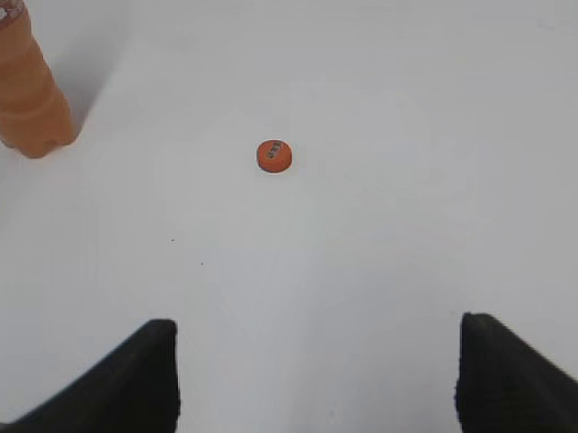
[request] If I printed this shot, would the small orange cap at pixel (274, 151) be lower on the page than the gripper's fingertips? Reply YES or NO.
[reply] NO
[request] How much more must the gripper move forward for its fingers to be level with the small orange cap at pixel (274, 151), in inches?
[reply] roughly 13 inches
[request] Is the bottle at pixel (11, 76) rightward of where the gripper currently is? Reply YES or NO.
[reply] NO
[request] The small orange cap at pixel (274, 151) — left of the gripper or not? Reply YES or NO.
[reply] YES
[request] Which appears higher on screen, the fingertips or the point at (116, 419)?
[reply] the fingertips
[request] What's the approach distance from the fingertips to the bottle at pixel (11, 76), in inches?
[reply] roughly 13 inches
